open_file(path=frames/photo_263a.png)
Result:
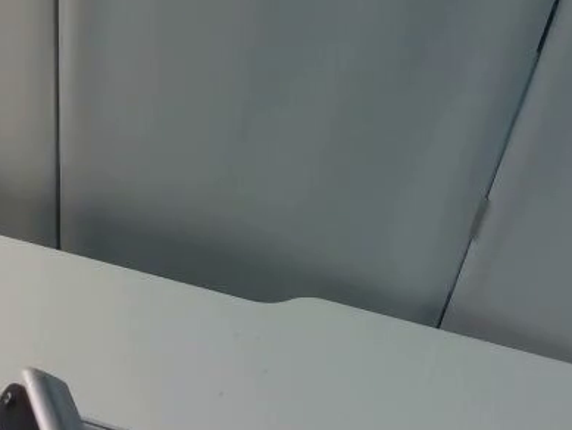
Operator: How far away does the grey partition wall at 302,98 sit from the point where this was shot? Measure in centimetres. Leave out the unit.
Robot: 78.5
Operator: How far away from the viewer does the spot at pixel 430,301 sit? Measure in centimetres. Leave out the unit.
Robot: 86.8
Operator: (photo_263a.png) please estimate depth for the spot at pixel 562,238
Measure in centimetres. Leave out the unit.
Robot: 79.7
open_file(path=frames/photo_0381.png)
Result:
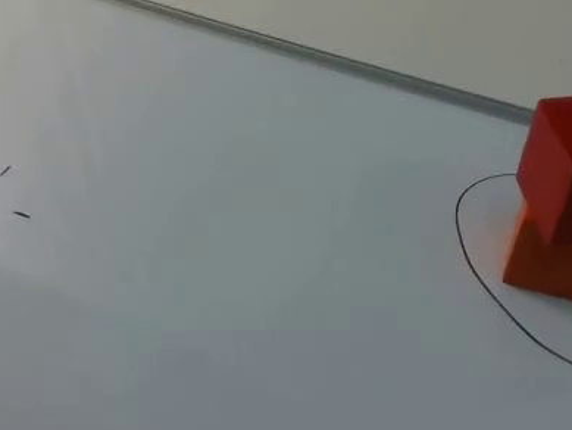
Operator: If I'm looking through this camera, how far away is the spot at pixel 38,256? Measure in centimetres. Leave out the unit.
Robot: 50.4
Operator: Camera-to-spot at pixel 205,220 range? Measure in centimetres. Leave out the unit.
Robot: 52.6
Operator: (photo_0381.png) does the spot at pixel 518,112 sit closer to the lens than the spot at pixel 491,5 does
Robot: Yep.
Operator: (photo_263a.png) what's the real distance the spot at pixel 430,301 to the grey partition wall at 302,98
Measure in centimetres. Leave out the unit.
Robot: 23.7
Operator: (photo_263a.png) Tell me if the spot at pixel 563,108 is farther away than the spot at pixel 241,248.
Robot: Nope.
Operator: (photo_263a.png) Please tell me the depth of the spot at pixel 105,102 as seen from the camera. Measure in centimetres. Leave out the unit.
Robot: 83.4
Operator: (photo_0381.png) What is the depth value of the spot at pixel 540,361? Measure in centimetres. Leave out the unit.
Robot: 45.5
